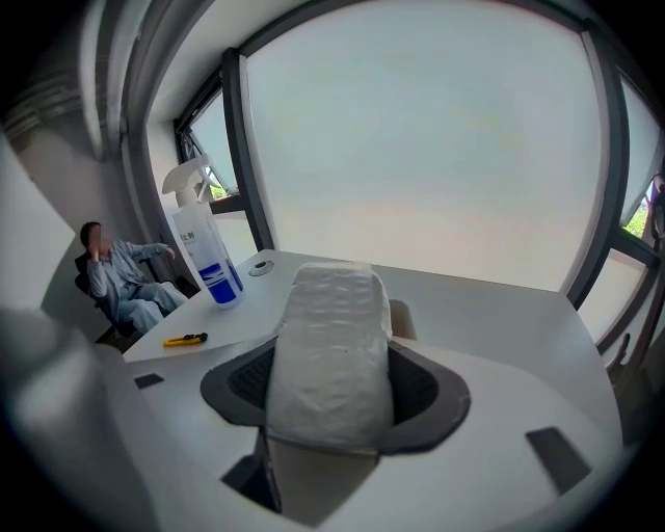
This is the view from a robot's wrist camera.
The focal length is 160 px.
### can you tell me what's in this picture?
a wide-angle view of a white table by big frosted windows, with a white wrapped packet held near the camera, a spray bottle, a yellow cutter and a person sitting in a chair off to the left.

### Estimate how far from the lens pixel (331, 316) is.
75 mm

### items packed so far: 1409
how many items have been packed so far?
1409 items

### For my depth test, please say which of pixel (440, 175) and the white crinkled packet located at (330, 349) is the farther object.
pixel (440, 175)

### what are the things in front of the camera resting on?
a white table

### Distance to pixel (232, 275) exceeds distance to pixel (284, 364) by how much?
179 mm

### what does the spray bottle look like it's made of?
it looks like it's made of plastic.

